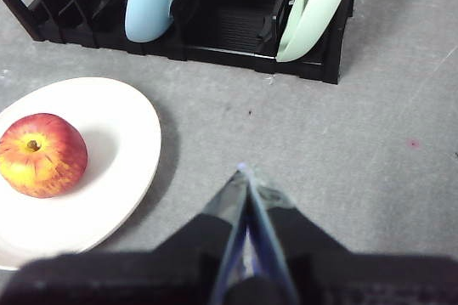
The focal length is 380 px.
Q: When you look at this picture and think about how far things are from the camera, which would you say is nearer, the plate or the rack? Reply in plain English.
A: That would be the plate.
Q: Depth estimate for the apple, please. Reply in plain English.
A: The apple sits about 32.1 cm away.
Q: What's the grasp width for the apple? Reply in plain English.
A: Probably around 7.5 cm.
